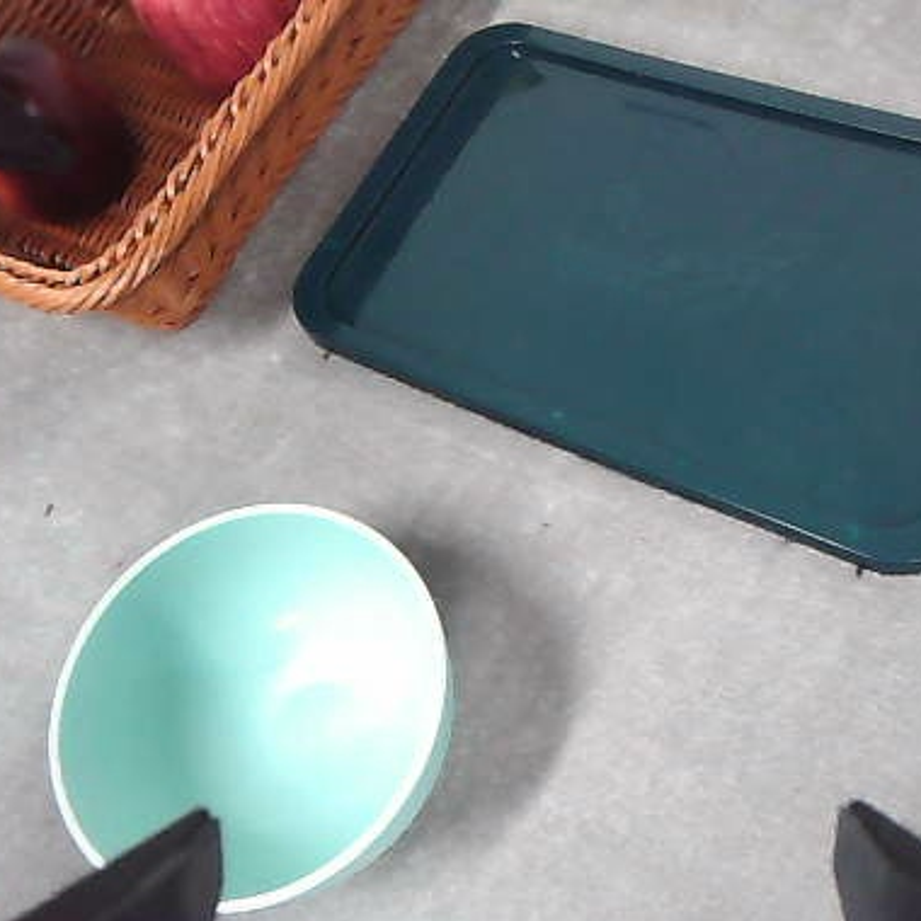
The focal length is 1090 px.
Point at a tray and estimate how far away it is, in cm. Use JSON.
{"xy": [786, 304], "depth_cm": 38.2}
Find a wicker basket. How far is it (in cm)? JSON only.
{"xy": [151, 260], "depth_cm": 38.6}
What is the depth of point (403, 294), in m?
0.426
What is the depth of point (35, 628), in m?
0.410
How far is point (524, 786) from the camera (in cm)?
34.2
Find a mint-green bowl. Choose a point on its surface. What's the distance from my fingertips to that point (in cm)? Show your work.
Where the fingertips would meet: at (536, 840), depth ≈ 12.3 cm
Mint-green bowl: at (258, 677), depth ≈ 37.8 cm
Forward = object depth - fingertip depth = 37.8 - 12.3 = 25.5 cm
Right of the fingertips ≈ -9.4 cm
Down from the fingertips ≈ 0.5 cm
Straight-line distance = √(forward² + right² + down²) = √(25.5² + (-9.4)² + 0.5²) = 27.2 cm
